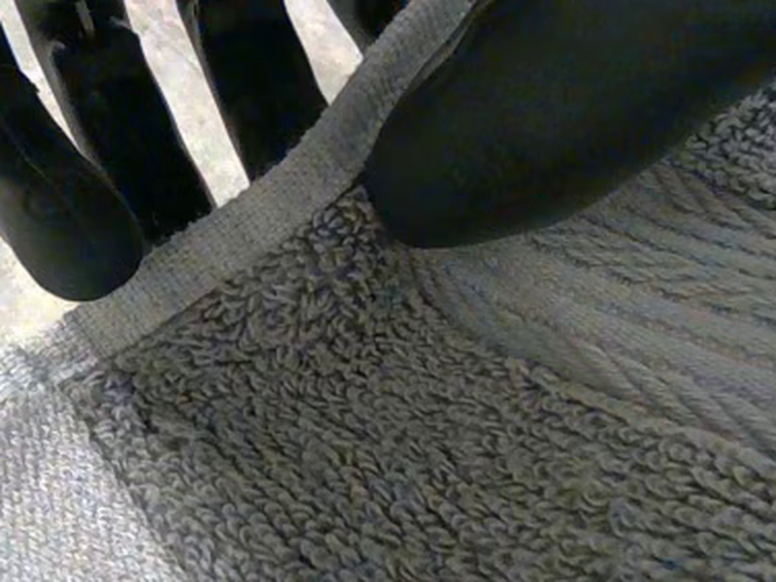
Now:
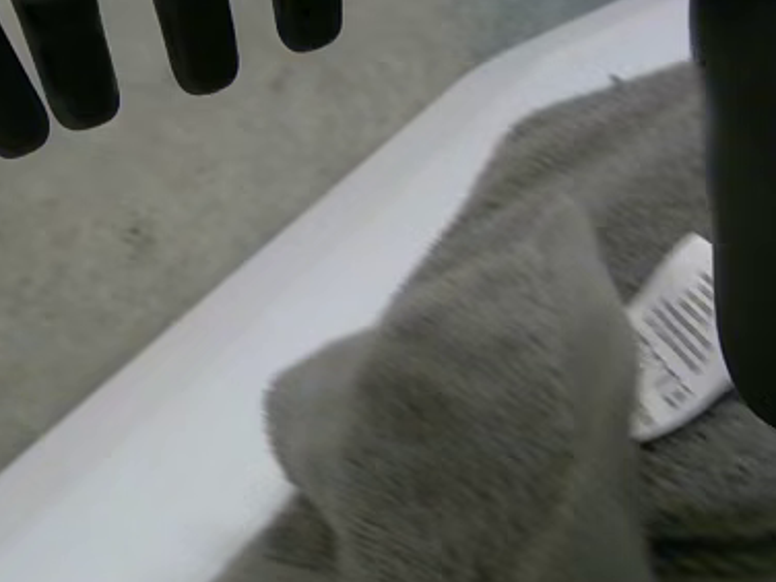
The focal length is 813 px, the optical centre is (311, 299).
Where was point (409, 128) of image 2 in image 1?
out of view
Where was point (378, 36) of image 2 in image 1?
out of view
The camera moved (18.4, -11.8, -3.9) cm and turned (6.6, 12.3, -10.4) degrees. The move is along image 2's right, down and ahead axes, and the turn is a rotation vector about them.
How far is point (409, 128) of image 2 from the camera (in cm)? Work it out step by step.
In image 1: out of view, so can't triangulate
Estimated depth ≈ 78.2 cm
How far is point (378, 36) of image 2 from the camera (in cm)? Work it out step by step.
In image 1: out of view, so can't triangulate
Estimated depth ≈ 81.5 cm
